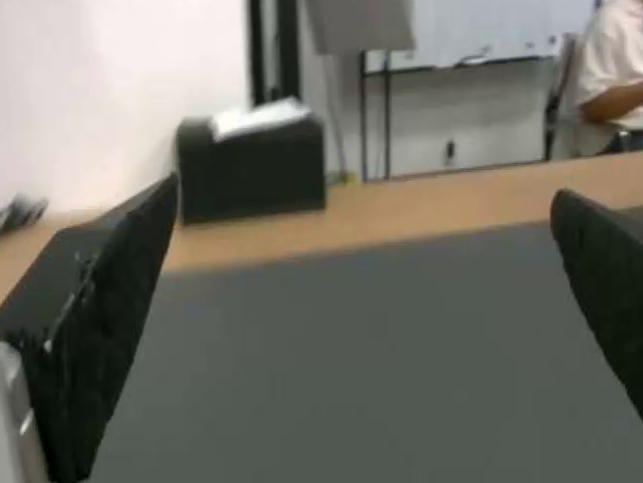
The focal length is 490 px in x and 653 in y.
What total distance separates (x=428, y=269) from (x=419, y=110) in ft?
8.932

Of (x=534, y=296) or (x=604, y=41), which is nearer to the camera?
(x=534, y=296)

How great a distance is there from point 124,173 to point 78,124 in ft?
0.263

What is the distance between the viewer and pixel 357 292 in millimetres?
467

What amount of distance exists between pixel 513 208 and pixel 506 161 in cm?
286.5

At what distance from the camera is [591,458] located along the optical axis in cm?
28.0

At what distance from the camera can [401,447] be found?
29.2 cm

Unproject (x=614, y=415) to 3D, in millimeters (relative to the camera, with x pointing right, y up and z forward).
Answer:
(186, -82, 309)

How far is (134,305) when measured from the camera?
0.108 metres

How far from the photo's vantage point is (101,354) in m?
0.096

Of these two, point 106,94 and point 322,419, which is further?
point 106,94

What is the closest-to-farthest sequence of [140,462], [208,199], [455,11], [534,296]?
1. [140,462]
2. [534,296]
3. [208,199]
4. [455,11]

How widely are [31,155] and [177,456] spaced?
0.541m

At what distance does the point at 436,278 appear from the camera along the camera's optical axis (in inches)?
19.20

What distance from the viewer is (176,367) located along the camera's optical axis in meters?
0.368

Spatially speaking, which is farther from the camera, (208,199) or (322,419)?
(208,199)

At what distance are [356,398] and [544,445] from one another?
0.117m

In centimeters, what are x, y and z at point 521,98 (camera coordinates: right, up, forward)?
(136.1, 73.0, 324.8)

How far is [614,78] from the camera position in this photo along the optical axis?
1948mm

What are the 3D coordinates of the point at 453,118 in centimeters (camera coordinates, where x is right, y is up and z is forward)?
(87.3, 61.0, 316.6)

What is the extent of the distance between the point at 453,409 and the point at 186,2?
1.904 ft

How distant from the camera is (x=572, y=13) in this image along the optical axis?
3.049 meters

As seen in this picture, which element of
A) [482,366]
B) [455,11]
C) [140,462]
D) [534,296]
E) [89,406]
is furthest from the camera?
[455,11]
